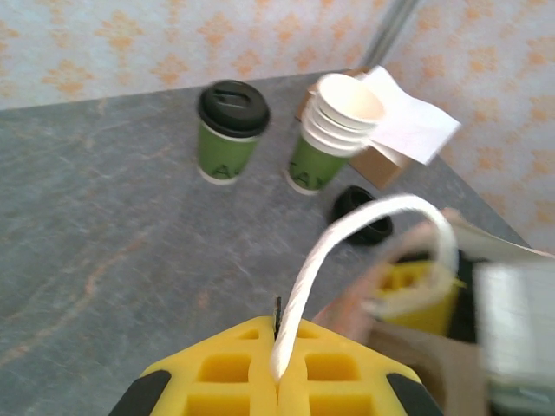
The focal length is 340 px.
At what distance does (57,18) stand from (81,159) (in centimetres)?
16.2

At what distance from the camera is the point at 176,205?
1.405 feet

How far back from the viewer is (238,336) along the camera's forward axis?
7.9 centimetres

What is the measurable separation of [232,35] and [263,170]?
22.9cm

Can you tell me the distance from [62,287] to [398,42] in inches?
30.67

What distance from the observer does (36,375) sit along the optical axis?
0.286m

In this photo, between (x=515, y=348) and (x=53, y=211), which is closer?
(x=515, y=348)

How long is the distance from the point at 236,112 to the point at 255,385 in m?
0.350

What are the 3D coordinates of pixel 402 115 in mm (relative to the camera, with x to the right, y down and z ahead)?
(241, -174, 633)

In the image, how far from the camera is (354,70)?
67.9 cm

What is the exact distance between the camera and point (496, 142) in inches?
25.79

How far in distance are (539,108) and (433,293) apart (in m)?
0.607

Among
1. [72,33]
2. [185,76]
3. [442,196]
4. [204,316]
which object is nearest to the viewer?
[204,316]

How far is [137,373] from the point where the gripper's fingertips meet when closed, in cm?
27.6

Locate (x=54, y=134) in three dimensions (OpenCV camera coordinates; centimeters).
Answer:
(-28.2, -9.5, 43.5)

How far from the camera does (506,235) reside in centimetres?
60.0

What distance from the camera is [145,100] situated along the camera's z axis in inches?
20.58

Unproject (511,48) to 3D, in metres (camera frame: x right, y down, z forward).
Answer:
(0.418, -0.282, 0.593)

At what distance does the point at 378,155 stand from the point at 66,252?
1.452 ft

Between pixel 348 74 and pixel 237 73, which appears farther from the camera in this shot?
pixel 348 74

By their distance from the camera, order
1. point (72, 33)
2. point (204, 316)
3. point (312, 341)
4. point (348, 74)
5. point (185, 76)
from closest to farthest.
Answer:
point (312, 341), point (204, 316), point (72, 33), point (185, 76), point (348, 74)

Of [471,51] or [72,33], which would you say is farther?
[471,51]

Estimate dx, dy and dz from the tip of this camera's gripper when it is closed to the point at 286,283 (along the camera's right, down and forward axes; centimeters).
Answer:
(1.5, 5.6, 31.8)

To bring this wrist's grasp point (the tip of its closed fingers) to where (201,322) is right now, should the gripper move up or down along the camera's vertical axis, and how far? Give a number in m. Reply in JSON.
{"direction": "down", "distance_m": 0.084}

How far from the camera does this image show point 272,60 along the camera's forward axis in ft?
2.098

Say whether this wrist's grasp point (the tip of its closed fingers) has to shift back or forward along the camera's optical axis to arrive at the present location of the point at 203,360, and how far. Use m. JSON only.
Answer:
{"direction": "back", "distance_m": 0.024}

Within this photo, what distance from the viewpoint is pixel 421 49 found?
2.343 feet
